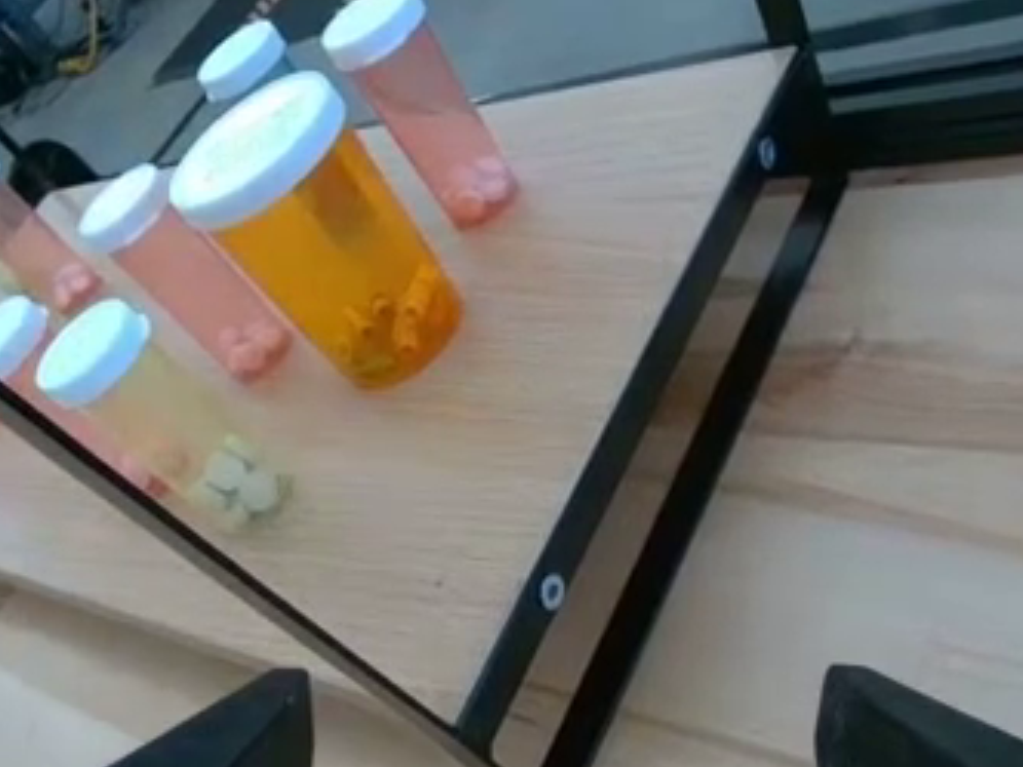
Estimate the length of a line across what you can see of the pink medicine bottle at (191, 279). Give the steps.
Physical size ~ 5.8 cm
Edge pixels: (102, 190), (276, 364)
Apparent size = sqrt((276 - 102)**2 + (364 - 190)**2) = 246 px
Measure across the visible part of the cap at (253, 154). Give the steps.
Physical size ~ 3.8 cm
Edge pixels: (185, 213), (330, 89)
Apparent size = sqrt((330 - 185)**2 + (213 - 89)**2) = 191 px
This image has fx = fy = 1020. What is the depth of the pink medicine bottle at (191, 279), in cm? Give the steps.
Depth = focal length * physical size / apparent size = 1020 * 5.8 / 246 = 24.0 cm
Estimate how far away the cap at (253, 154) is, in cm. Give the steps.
Depth = focal length * physical size / apparent size = 1020 * 3.8 / 191 = 20.3 cm
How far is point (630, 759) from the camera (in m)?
0.220
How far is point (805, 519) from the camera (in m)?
0.229
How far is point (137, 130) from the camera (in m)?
1.718
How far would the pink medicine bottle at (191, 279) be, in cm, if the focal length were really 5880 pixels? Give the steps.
Depth = focal length * physical size / apparent size = 5880 * 5.8 / 246 = 138.6 cm
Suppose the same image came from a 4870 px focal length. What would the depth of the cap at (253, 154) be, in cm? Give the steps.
Depth = focal length * physical size / apparent size = 4870 * 3.8 / 191 = 96.9 cm
